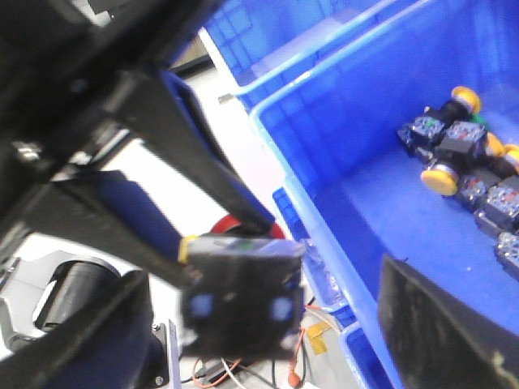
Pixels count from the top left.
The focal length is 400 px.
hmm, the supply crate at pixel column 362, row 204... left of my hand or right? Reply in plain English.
In this image, the supply crate at pixel column 362, row 204 sits on the gripper's right.
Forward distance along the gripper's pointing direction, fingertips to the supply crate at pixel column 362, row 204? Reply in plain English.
In the gripper's forward direction, the gap from the tips to the supply crate at pixel column 362, row 204 measures 364 mm.
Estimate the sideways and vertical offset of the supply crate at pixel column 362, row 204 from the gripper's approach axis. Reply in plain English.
The sideways and vertical offset from the gripper's axis to the supply crate at pixel column 362, row 204 is 127 mm right and 128 mm down.
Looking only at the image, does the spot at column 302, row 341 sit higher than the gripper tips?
No.
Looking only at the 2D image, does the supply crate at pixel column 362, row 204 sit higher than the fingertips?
Yes.
